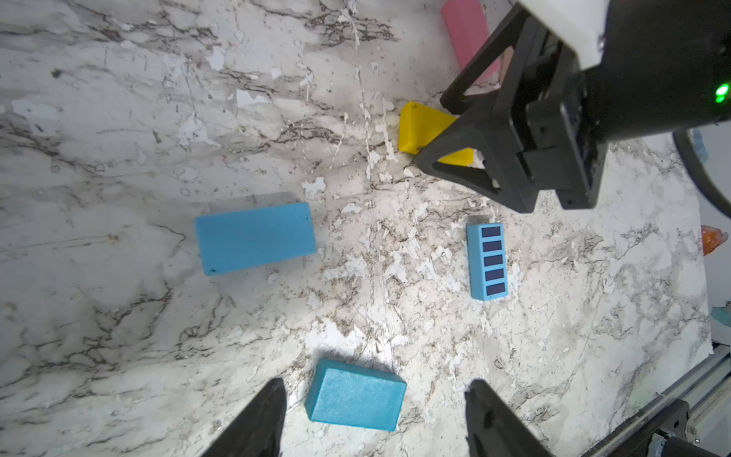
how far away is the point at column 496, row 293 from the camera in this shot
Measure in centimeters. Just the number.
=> 21.5
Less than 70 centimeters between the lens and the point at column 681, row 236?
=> yes
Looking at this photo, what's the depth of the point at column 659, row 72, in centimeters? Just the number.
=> 8.4
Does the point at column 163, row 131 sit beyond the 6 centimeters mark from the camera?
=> yes
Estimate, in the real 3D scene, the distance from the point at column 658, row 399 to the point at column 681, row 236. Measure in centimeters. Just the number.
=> 23.4
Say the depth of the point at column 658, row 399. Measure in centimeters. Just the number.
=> 35.0
